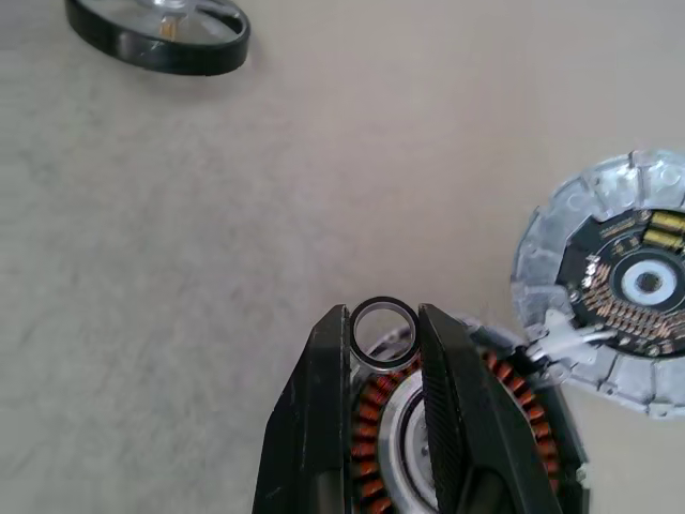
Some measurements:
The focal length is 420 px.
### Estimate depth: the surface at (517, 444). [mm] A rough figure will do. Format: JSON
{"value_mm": 63}

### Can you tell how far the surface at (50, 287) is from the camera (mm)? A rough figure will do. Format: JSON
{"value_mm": 159}

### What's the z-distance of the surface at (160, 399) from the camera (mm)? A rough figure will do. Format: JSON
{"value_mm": 148}

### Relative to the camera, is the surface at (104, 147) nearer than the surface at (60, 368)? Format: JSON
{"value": false}

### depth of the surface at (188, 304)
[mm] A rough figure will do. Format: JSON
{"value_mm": 165}

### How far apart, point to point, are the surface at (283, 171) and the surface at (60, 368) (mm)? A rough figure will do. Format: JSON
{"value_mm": 123}

